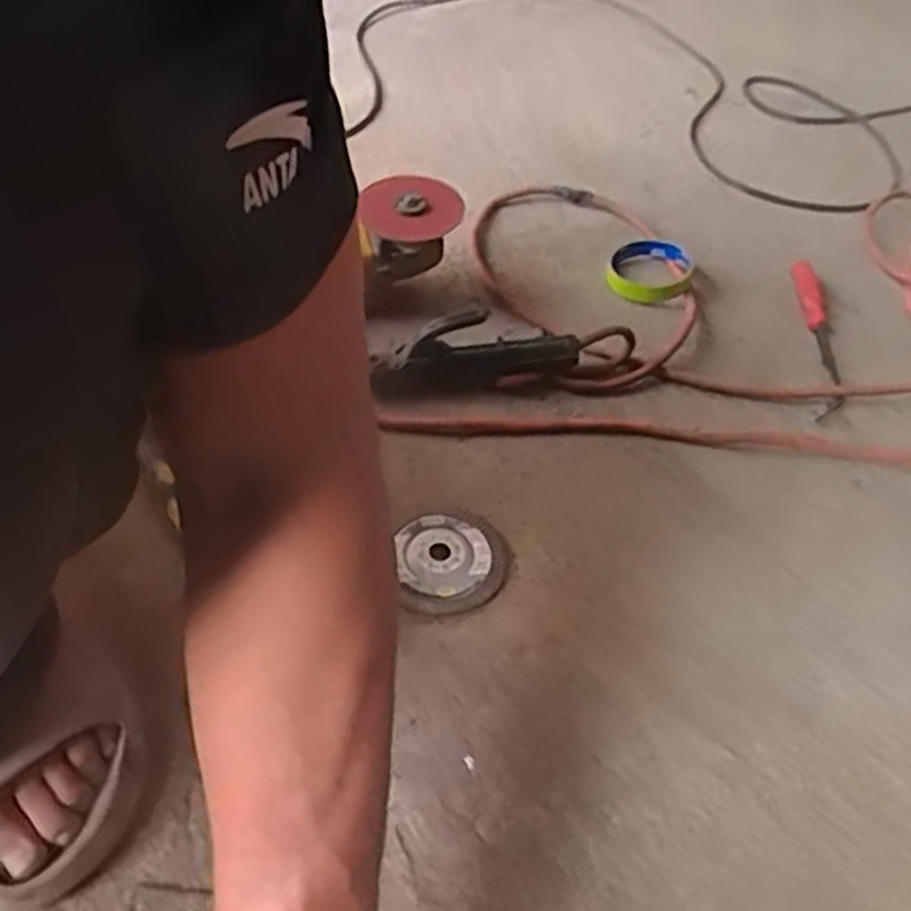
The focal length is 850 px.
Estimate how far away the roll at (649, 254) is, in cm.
84.8
